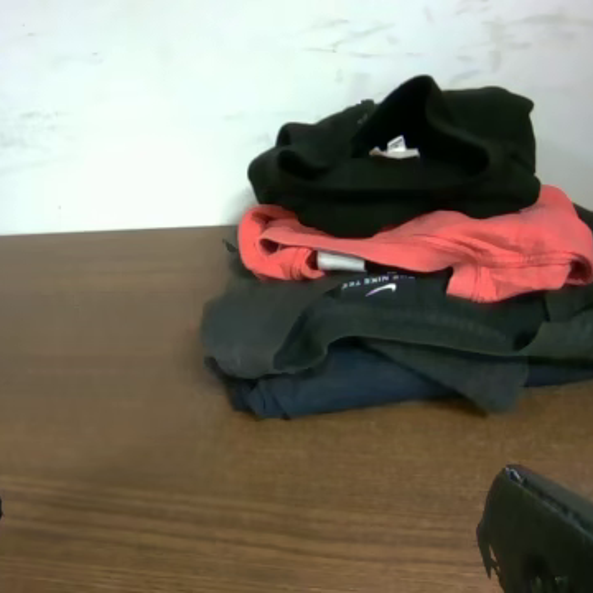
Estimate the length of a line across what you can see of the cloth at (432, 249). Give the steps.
True span ≈ 21.1 cm
Endpoints: (244, 263), (591, 239)
Apparent span = √((591 - 244)² + (263 - 239)²) = 348 px
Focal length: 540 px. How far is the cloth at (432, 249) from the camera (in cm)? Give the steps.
Distance from the camera = focal length · true span / apparent span = 540 · 21.1 / 348 = 32.7 cm
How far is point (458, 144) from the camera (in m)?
0.324
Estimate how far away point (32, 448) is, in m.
0.354
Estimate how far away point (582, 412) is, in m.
0.326
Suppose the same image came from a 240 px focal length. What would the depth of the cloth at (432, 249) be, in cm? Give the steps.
Distance from the camera = focal length · true span / apparent span = 240 · 21.1 / 348 = 14.6 cm
